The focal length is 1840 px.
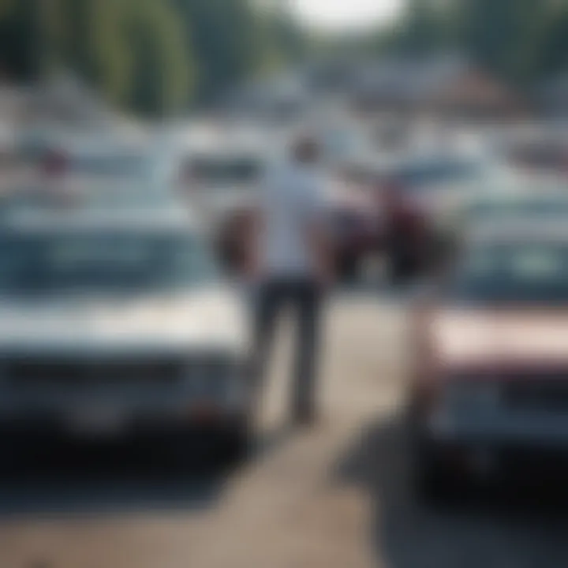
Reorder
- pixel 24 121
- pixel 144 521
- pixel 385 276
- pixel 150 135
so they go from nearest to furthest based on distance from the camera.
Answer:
pixel 144 521 → pixel 385 276 → pixel 150 135 → pixel 24 121

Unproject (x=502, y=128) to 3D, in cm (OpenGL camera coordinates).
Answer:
(929, 664, -7831)

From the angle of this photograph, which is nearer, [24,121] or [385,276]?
[385,276]

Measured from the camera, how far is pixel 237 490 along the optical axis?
9.76 m

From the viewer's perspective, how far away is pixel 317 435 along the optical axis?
11211 mm

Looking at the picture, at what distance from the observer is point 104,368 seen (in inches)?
383

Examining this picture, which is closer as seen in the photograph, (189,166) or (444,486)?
(444,486)

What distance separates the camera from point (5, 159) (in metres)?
35.6

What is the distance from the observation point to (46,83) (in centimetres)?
6944

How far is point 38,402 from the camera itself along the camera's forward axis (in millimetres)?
9641

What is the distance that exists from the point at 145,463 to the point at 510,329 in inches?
87.0

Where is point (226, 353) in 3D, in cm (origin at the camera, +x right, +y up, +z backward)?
(-31, -37, -990)

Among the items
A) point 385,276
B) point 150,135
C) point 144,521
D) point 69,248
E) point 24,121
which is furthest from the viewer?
point 24,121

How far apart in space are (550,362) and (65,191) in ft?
17.4

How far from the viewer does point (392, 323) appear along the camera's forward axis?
16.7 meters

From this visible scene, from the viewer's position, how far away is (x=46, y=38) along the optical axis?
68.7 m

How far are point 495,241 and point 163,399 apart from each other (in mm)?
2307

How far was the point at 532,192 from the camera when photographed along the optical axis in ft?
56.6

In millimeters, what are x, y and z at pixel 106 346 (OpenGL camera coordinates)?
(-944, -333, -9758)

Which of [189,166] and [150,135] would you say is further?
[150,135]

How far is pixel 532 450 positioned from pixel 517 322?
1031mm

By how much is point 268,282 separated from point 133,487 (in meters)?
2.12

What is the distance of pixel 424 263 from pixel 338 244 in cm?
145
